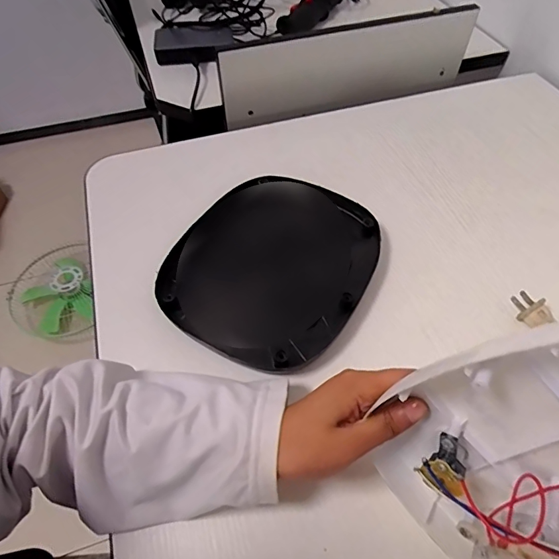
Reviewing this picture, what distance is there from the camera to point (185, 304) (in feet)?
1.339

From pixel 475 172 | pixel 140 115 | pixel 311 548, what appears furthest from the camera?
pixel 140 115

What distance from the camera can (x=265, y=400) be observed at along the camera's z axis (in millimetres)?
306

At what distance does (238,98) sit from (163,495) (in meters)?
0.497

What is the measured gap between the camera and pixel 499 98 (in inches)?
23.56

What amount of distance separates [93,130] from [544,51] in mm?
1558

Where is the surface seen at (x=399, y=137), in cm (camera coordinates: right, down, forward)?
(15.7, -18.6, 54.8)

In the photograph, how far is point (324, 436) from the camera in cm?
27.0

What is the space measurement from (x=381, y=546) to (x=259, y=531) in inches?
3.34

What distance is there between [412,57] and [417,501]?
61.1 cm

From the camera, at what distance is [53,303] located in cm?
120.0

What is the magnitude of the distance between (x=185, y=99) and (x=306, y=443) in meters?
0.508

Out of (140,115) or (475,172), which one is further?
(140,115)

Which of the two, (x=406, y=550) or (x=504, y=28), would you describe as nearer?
(x=406, y=550)

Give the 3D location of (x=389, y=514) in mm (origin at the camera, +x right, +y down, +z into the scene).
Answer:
(78, 167, 312)

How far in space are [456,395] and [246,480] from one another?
0.142 meters

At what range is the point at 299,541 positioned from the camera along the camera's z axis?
12.19 inches

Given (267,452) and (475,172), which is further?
(475,172)

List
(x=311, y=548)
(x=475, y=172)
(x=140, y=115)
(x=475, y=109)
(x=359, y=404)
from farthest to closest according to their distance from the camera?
1. (x=140, y=115)
2. (x=475, y=109)
3. (x=475, y=172)
4. (x=311, y=548)
5. (x=359, y=404)

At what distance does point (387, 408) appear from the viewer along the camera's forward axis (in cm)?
27.2

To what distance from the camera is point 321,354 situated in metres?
0.379

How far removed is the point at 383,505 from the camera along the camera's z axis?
1.035ft

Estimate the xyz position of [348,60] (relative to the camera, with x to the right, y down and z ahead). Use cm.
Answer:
(10.3, -32.6, 61.6)
